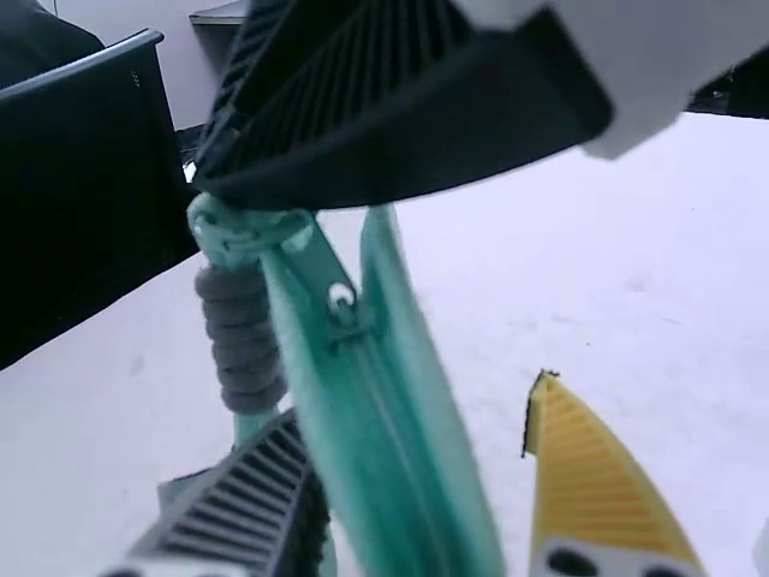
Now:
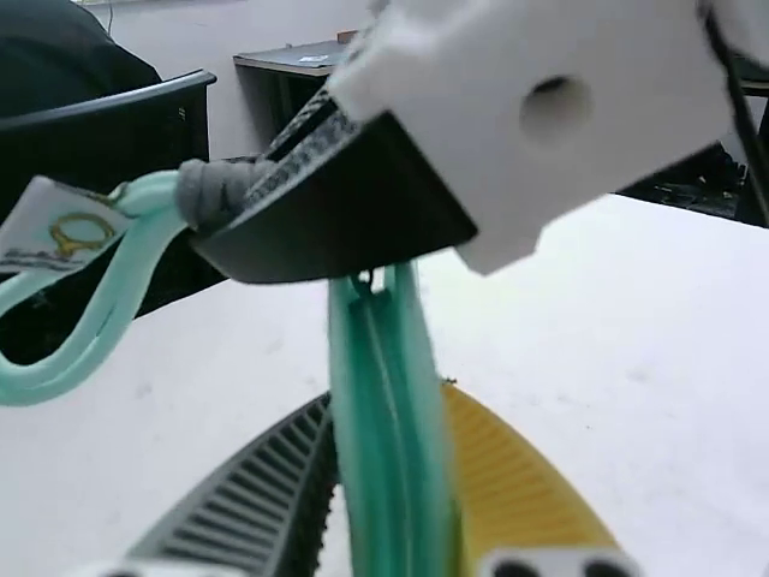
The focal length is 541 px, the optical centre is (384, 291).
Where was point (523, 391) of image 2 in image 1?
[520, 316]
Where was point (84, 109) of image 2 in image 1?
[30, 86]
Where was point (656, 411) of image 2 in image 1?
[658, 318]
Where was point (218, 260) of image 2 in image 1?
moved
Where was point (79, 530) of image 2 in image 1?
[88, 513]
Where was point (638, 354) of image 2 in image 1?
[635, 263]
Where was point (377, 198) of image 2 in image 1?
moved
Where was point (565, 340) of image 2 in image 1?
[559, 259]
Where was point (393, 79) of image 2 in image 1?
out of view
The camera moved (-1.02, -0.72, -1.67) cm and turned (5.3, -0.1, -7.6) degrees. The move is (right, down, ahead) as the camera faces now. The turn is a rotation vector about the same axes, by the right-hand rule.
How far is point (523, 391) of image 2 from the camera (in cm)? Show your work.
Same point in image 1: (520, 316)
Lens distortion: small
Corrected for the turn = (520, 316) rotated by (-5.3, 0.1, 7.6) degrees = (515, 384)
Disparity in x = 515 − 523 = -8 px, too small to triangulate
Depth by eye ≈ 40.7 cm
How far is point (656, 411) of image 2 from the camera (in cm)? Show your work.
Same point in image 1: (658, 318)
Lens distortion: small
Corrected for the turn = (658, 318) rotated by (-5.3, 0.1, 7.6) degrees = (653, 405)
Disparity in y = 405 − 411 = -6 px, too small to triangulate
Depth by eye ≈ 37.9 cm
